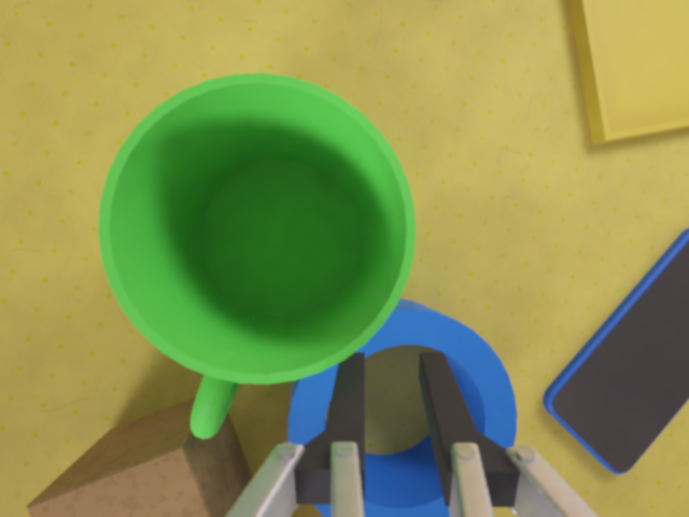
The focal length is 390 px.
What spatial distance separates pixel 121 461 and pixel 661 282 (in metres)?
0.300

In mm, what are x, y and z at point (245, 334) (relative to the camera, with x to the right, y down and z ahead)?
(-41, 31, 164)

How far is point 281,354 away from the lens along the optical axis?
0.138 meters

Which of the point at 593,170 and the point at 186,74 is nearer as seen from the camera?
the point at 186,74

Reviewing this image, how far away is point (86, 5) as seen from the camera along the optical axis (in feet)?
0.681

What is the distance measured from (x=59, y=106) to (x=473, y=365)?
0.805 feet

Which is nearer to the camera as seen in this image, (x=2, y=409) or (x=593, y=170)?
(x=2, y=409)

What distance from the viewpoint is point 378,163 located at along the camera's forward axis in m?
0.131

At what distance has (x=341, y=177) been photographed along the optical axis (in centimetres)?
19.7

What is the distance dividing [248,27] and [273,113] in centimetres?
10.8

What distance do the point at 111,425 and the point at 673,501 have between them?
345mm

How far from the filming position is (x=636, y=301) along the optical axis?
0.233 meters

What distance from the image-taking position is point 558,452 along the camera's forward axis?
23.9cm

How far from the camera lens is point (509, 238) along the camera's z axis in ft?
0.764

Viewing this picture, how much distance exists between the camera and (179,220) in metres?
0.172

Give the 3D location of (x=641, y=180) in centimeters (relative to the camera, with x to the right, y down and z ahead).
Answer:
(18.6, -4.9, 24.1)
